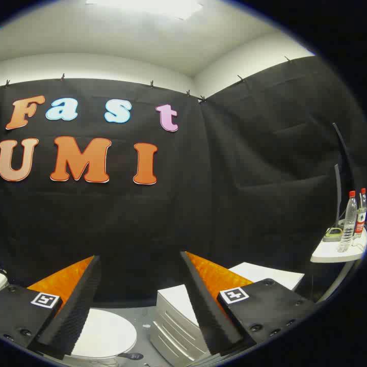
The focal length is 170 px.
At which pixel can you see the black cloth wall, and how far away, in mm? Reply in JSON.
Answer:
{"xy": [124, 224], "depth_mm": 1059}

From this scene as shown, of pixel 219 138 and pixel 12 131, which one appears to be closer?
pixel 12 131

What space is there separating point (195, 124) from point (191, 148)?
1.002 feet

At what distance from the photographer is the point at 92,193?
0.962 meters

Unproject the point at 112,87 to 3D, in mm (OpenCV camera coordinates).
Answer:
(-533, -961, 1111)

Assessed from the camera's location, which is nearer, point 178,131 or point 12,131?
point 12,131

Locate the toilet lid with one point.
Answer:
(106, 334)

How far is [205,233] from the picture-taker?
1397 millimetres

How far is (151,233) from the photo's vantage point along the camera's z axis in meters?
1.155

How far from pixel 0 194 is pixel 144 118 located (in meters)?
1.311

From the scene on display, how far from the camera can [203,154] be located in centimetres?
148.5

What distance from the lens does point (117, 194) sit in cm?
105.1

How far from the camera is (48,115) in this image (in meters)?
0.812

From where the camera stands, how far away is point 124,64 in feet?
4.884

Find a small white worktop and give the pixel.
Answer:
[332,254]

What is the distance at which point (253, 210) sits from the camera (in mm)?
1200

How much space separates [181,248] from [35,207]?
1154 millimetres

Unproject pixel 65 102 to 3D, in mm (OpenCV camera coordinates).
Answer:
(-825, -740, 888)

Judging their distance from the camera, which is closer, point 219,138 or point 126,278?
point 126,278

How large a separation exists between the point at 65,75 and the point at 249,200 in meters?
2.175
